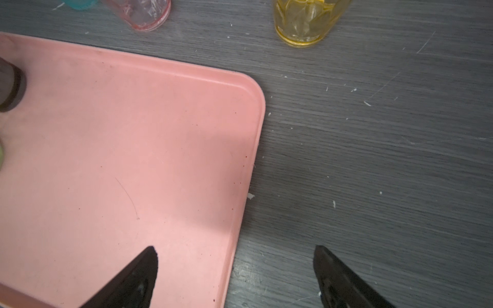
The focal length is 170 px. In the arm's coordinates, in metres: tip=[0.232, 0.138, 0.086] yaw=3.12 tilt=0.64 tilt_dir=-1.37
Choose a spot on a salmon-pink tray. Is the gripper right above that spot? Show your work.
Salmon-pink tray: pixel (129, 135)
Where the gripper would land: (247, 223)
Error right in the picture ≈ -0.130 m
Error up in the picture ≈ 0.086 m
Picture right, in the arm's axes = (cos(yaw), sin(yaw)) = (cos(3.12), sin(3.12)) = (-1.000, 0.022)
Picture up, in the arm's axes = (-sin(yaw), cos(yaw)) = (-0.022, -1.000)
Move = error right × picture right + error up × picture up = -0.130 × (-1.000, 0.022) + 0.086 × (-0.022, -1.000) = (0.128, -0.089) m
New position = tip + move = (0.232, 0.138) + (0.128, -0.089) = (0.360, 0.049) m
Length of the move = √(0.128² + (-0.089)²) = 0.156 m
Lined up (within 0.02 m)? 0.156 ≥ 0.02, so no
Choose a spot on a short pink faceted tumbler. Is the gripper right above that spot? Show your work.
Short pink faceted tumbler: pixel (144, 14)
Where the gripper would land: (247, 223)
Error right in the picture ≈ -0.106 m
Error up in the picture ≈ 0.207 m
Picture right, in the arm's axes = (cos(yaw), sin(yaw)) = (cos(3.12), sin(3.12)) = (-1.000, 0.022)
Picture up, in the arm's axes = (-sin(yaw), cos(yaw)) = (-0.022, -1.000)
Move = error right × picture right + error up × picture up = -0.106 × (-1.000, 0.022) + 0.207 × (-0.022, -1.000) = (0.101, -0.209) m
New position = tip + move = (0.232, 0.138) + (0.101, -0.209) = (0.333, -0.071) m
Length of the move = √(0.101² + (-0.209)²) = 0.232 m
Lined up (within 0.02 m)? 0.232 ≥ 0.02, so no
